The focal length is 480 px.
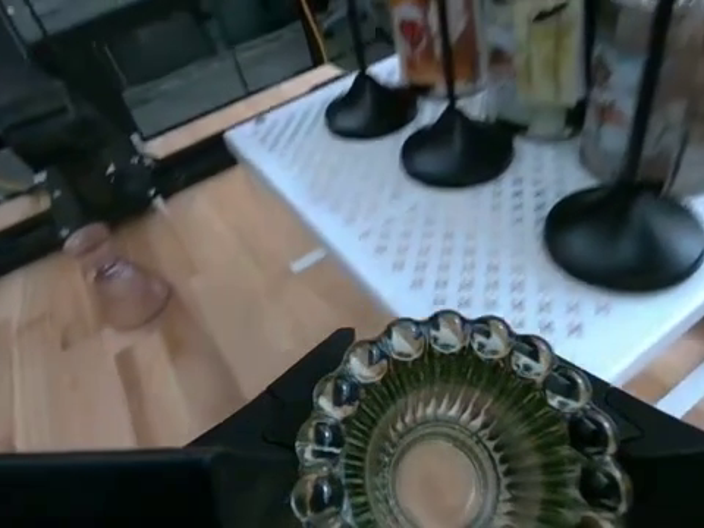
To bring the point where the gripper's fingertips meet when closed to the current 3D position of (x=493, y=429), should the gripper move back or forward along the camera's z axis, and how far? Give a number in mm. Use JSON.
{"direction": "back", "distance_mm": 28}

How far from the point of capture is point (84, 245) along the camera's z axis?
43.9 cm

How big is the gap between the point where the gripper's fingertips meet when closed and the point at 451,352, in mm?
26

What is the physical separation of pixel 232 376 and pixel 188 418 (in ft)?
0.152

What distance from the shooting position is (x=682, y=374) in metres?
0.315

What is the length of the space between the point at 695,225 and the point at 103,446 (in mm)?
428

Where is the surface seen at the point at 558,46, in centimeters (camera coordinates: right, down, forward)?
(10.0, -10.6, 22.3)

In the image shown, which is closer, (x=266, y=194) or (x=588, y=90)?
(x=588, y=90)

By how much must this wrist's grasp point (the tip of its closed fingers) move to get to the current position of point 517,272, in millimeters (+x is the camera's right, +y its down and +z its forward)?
(58, -15, 106)

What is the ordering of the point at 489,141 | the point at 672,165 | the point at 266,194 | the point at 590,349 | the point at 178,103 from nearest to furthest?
the point at 590,349
the point at 672,165
the point at 489,141
the point at 266,194
the point at 178,103

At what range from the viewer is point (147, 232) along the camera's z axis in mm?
593

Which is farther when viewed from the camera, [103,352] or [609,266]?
[103,352]

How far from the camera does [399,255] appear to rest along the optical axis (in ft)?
0.785

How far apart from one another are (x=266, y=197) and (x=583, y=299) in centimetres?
45.3

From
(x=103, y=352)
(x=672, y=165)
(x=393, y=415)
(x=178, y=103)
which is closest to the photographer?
(x=393, y=415)

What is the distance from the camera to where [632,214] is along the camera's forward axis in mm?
192

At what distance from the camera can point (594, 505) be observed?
6.0cm

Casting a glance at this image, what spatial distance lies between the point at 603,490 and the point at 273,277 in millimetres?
439

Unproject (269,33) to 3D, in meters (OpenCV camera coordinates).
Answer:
(-0.621, -1.748, 3.626)

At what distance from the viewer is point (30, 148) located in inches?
20.68

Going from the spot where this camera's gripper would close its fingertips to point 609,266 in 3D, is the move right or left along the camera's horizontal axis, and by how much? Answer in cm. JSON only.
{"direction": "right", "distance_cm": 9.0}

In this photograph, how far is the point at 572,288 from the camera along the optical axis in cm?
20.0

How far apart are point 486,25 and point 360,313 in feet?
0.826

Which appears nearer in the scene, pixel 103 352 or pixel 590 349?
pixel 590 349

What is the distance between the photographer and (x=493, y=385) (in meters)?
0.082

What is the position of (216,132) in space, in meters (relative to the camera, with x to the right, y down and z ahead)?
(-0.207, -0.201, 0.742)

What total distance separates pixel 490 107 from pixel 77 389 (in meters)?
0.419
